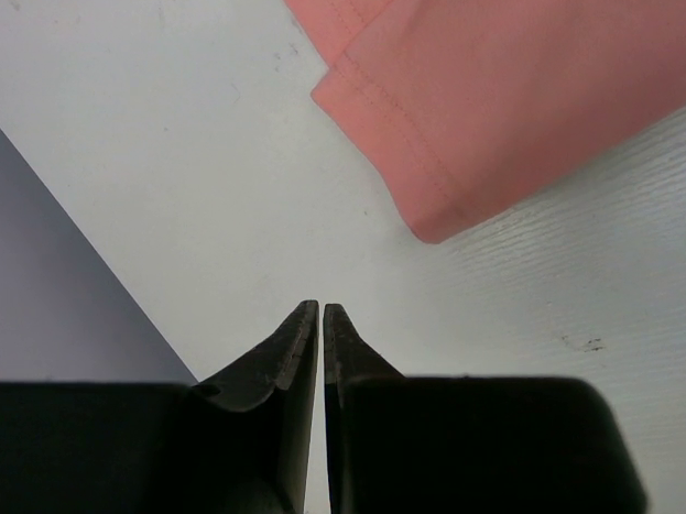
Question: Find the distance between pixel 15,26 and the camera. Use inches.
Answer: 10.2 in

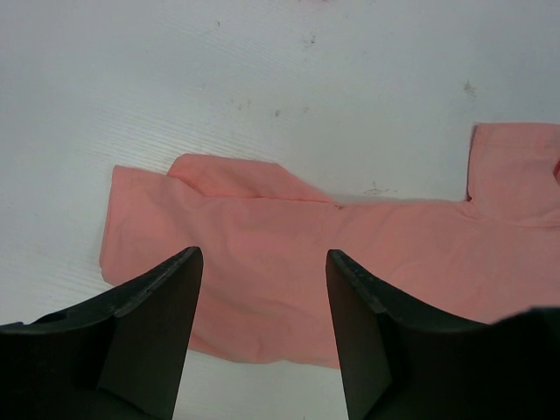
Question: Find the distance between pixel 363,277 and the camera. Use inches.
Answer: 4.2 in

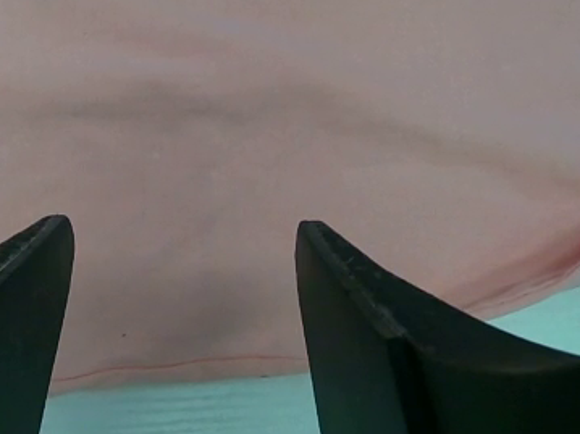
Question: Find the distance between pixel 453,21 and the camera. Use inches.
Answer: 10.6 in

